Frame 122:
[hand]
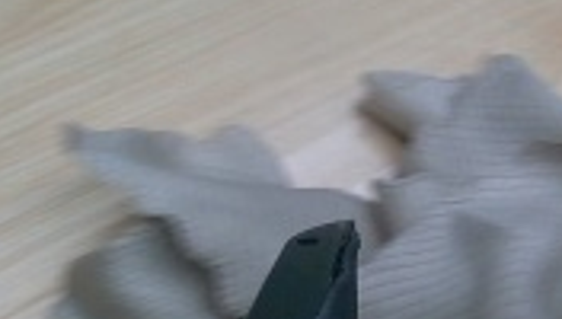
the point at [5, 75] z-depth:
22 centimetres
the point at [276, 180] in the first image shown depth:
19 centimetres
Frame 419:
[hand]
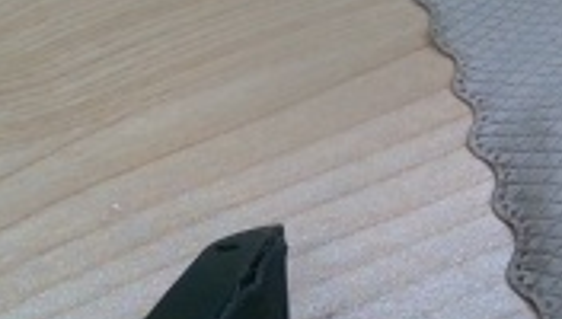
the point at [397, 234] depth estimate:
12 centimetres
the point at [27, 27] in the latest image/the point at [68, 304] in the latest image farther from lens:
the point at [27, 27] in the latest image
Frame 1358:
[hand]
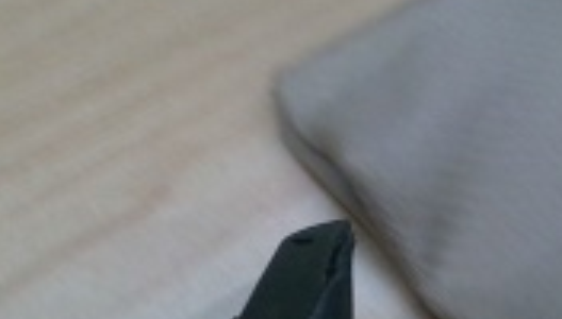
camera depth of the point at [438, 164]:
13 centimetres
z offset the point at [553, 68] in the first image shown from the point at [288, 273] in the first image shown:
14 centimetres
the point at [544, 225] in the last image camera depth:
12 centimetres
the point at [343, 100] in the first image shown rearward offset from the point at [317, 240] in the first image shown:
12 centimetres
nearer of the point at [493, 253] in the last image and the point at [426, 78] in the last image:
the point at [493, 253] in the last image
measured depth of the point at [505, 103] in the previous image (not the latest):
13 centimetres
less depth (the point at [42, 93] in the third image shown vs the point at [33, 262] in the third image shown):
the point at [33, 262] in the third image shown
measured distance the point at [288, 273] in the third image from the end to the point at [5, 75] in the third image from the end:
16 centimetres
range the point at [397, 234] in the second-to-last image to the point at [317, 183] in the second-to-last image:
2 centimetres
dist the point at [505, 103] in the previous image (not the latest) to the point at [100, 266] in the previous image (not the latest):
8 centimetres
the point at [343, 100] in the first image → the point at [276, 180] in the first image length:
4 centimetres
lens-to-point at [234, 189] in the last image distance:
13 centimetres
